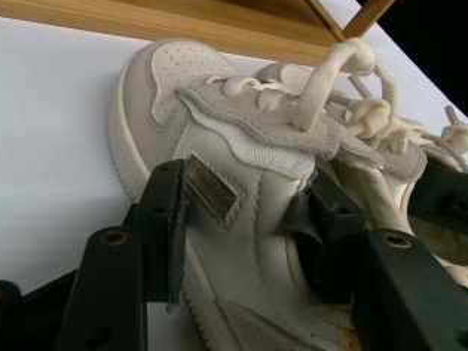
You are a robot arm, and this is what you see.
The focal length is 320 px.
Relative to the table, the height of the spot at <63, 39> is 0 mm.
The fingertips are 36 mm off the table.
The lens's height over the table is 117 mm.
